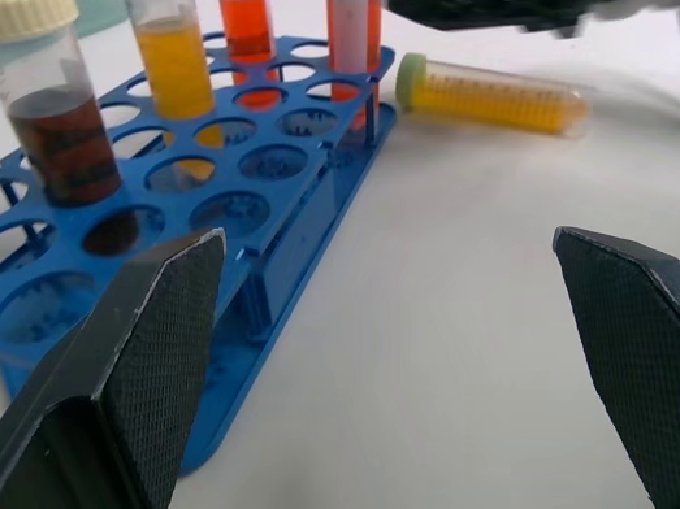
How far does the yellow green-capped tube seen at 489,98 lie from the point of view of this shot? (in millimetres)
311 mm

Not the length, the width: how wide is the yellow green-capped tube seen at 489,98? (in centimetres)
3.3 cm

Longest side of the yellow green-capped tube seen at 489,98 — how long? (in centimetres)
11.2 cm

